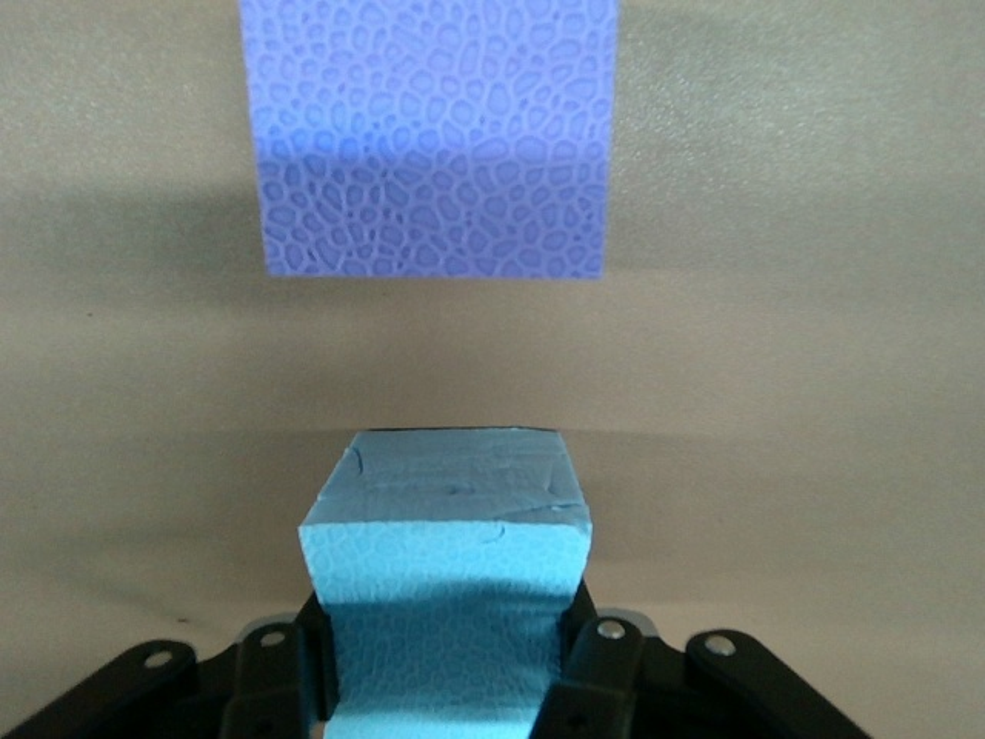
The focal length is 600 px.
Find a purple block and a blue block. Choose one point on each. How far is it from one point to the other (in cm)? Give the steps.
Purple block: at (433, 131), depth: about 10.0 cm
Blue block: at (447, 539), depth: about 12.7 cm
Gap across the image: about 7.6 cm
Depth gap = 12.7 - 10.0 = 2.7 cm
Total distance = sqrt(gap across the image^2 + depth gap^2) = sqrt(7.6^2 + 2.7^2) = 8.1 cm
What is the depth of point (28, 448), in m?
0.179
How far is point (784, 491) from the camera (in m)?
0.181
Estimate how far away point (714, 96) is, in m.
0.147
